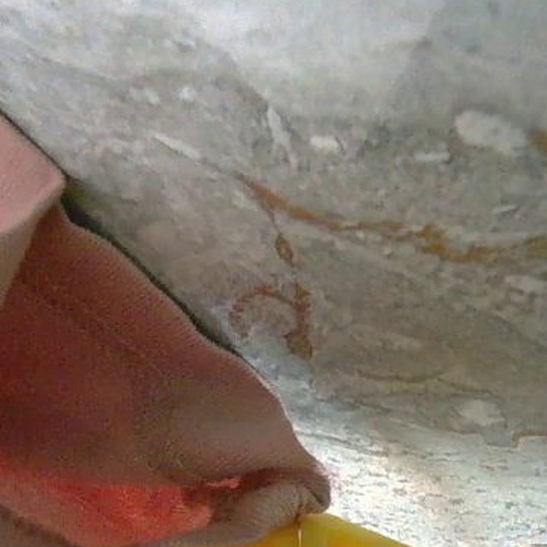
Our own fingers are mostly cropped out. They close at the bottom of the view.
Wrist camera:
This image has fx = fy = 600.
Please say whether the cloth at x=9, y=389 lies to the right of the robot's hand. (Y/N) N.
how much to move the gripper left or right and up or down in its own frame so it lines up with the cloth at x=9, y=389 45 mm to the left / 23 mm up.
